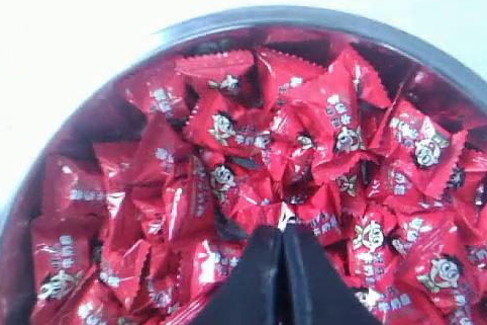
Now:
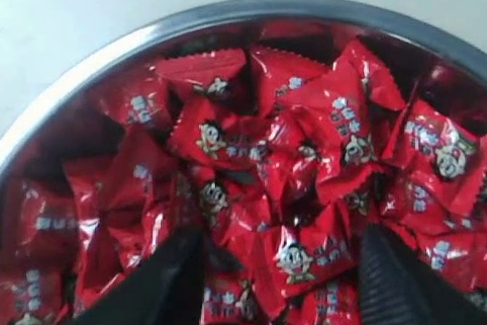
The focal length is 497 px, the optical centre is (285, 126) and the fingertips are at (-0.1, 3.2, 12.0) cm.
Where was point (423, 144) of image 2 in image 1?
[405, 137]
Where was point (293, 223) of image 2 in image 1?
[292, 200]
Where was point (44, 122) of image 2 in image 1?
[79, 108]
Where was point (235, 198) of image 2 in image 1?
[243, 179]
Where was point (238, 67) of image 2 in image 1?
[247, 66]
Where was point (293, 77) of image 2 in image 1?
[294, 77]
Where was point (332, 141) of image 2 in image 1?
[327, 131]
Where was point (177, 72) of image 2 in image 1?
[194, 69]
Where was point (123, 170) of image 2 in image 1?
[147, 152]
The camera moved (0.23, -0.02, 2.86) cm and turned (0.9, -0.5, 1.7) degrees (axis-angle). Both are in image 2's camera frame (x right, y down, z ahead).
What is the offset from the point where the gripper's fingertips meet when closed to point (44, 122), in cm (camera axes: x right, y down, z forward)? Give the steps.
Match in image 1: (79, 108)
Lens distortion: small
With the camera's turn undone = (79, 108) rotated by (-0.9, 0.5, -1.7) degrees = (84, 122)
Parallax in x = 84 - 44 = 40 px
Pixels from centre = 84 - 285 = -201 px
Depth = (focal length * move right - pixels from centre * move ahead) / parallax = (497 * 0.23 - (-201) * 2.86) / 40 = (114.31 - (-574.86)) / 40 = 689.17 / 40 = 17.2 cm
Right of the camera = (x - centre x) * depth / focal length = (44 - 285) * 17.2 / 497 = -8.3 cm
Down from the camera = (y - centre y) * depth / focal length = (122 - 126) * 17.2 / 497 = -0.1 cm
From the fingertips = (right, down, depth) - fingertips = (-8.3, -0.1, 17.2) - (-0.1, 3.2, 12.0) = (-8.2, -3.3, 5.2) cm
Between the fingers? no
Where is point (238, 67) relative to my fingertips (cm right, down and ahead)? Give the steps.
Match in image 1: (247, 66)
Lens distortion: small, but there's too little parallax to triangulate reliably
Estimated depth ≈ 17.6 cm
Right of the camera = (x - centre x) * depth / focal length = (238 - 285) * 17.6 / 497 = -1.7 cm
Down from the camera = (y - centre y) * depth / focal length = (67 - 126) * 17.6 / 497 = -2.1 cm
From the fingertips = (right, down, depth) - fingertips = (-1.7, -2.1, 17.6) - (-0.1, 3.2, 12.0) = (-1.6, -5.3, 5.6) cm
Between the fingers? no
